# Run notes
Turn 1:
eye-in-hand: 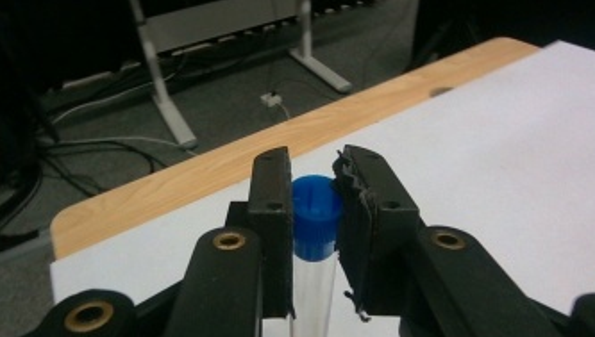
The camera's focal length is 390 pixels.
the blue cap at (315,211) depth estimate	91 millimetres
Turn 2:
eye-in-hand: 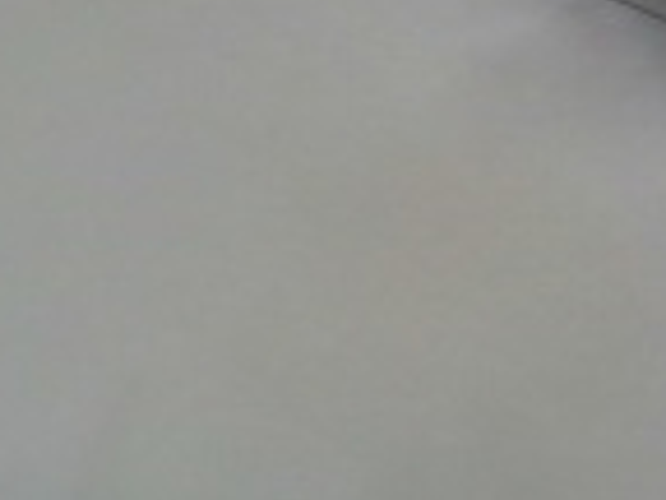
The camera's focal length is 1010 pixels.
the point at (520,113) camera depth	393 millimetres
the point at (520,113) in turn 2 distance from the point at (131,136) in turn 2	149 millimetres
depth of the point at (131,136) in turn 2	350 millimetres
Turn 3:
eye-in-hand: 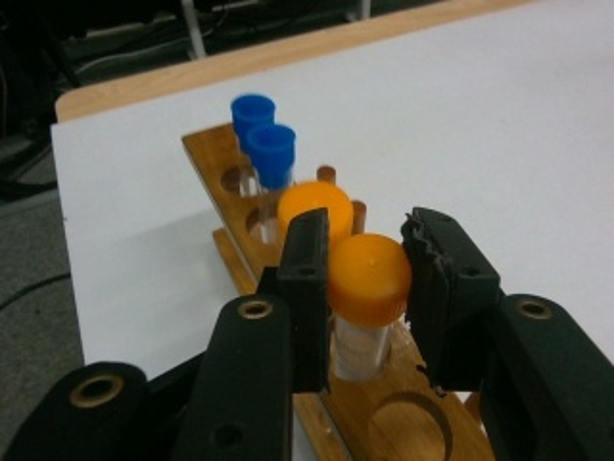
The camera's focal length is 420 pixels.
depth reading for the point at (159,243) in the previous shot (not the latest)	314 millimetres
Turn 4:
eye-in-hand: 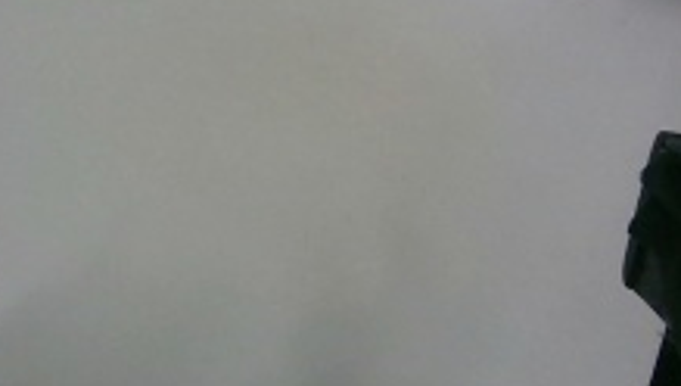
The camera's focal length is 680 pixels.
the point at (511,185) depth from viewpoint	298 millimetres
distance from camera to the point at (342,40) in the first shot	2189 millimetres
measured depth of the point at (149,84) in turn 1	1871 millimetres
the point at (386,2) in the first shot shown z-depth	2614 millimetres
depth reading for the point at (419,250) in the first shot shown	71 millimetres
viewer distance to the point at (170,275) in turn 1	340 millimetres
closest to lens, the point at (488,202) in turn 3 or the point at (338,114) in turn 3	the point at (488,202) in turn 3
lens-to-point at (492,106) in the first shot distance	527 millimetres
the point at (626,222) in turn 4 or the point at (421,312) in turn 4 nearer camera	the point at (421,312) in turn 4
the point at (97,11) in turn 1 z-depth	1779 millimetres
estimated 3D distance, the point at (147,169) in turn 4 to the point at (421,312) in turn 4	116 millimetres
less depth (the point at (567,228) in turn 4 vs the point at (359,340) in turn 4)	the point at (359,340) in turn 4
